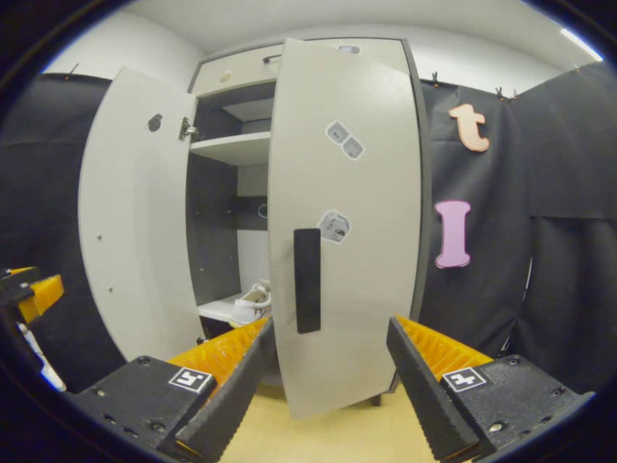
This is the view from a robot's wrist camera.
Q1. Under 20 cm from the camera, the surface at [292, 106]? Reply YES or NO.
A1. NO

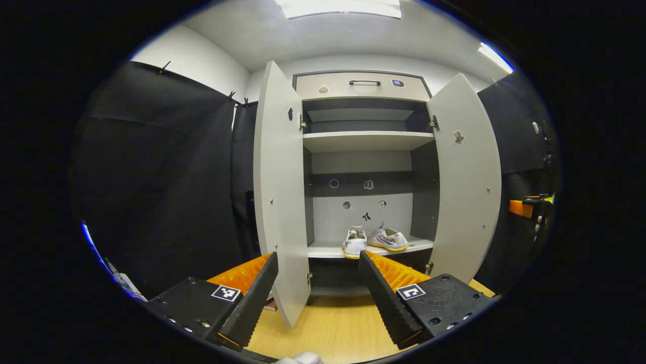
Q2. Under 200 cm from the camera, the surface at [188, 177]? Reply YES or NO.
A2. YES

